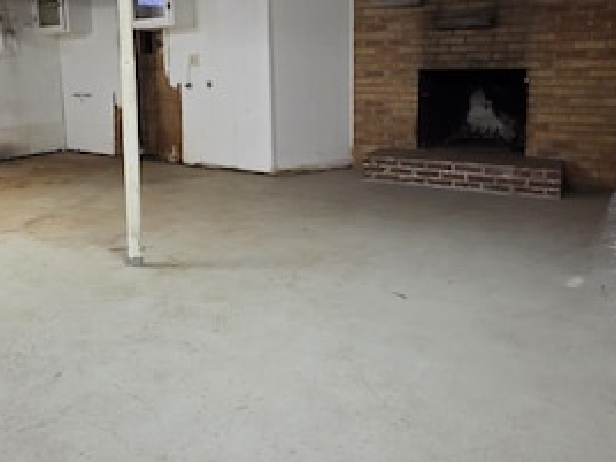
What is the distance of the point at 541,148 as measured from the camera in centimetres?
597

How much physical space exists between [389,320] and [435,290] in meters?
0.48

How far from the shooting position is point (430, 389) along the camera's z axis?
2547 mm

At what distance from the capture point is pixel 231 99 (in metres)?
6.54

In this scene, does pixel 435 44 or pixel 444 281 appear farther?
pixel 435 44

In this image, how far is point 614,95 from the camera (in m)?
5.56

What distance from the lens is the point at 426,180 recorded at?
19.5 ft

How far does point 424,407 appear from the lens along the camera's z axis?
2.43m

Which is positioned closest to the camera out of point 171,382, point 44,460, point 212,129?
point 44,460

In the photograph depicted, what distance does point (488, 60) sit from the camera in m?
5.93

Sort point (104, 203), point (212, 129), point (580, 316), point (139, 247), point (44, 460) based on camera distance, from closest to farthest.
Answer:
point (44, 460), point (580, 316), point (139, 247), point (104, 203), point (212, 129)

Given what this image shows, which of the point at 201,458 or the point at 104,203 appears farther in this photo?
the point at 104,203

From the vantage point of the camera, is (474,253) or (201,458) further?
(474,253)

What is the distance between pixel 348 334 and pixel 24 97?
665 centimetres

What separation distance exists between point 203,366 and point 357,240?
1909mm

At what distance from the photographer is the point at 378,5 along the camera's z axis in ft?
20.3

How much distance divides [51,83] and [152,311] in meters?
6.12

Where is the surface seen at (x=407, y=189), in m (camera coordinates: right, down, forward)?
(0.92, -0.44, 5.82)

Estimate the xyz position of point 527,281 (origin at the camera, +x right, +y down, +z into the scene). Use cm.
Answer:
(122, 25, 362)

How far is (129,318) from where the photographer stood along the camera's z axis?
310 centimetres

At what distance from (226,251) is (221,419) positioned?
185 centimetres

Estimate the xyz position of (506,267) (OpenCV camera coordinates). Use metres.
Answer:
(1.18, 0.19, 3.82)

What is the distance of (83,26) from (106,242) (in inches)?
183
